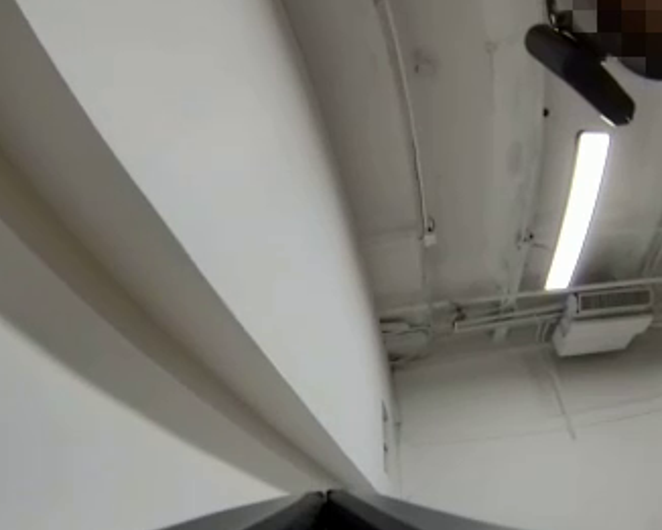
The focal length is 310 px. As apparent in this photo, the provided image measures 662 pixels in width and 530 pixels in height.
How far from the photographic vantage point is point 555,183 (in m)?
2.25

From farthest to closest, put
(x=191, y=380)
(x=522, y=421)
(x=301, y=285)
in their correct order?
1. (x=522, y=421)
2. (x=301, y=285)
3. (x=191, y=380)

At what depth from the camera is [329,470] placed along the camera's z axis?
3.636 ft

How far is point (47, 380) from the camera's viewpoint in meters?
0.28

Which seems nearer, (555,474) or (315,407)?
(315,407)

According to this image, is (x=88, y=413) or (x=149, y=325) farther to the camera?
(x=149, y=325)

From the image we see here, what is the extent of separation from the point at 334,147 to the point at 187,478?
6.086ft

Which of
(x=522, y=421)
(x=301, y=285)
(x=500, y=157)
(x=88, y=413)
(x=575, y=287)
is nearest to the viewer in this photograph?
(x=88, y=413)

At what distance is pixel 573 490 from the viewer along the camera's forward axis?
1.92 m

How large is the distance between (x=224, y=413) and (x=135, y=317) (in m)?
0.32

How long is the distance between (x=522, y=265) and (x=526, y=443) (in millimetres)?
1739

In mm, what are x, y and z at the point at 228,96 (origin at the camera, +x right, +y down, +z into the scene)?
(-209, -367, 624)

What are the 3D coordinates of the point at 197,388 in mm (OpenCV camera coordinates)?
(-278, 247, 559)

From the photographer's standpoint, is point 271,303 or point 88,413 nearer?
point 88,413

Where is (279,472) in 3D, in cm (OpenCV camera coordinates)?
(-15.8, 62.7, 77.9)

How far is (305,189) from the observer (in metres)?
1.08

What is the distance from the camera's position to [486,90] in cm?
180.4

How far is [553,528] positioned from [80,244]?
140.69 inches

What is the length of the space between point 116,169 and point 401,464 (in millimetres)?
3143

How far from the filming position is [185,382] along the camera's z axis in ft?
1.75

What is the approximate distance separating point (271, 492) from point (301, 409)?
31.2 centimetres

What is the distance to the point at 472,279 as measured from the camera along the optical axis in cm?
275.2

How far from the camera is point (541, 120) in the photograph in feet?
5.66
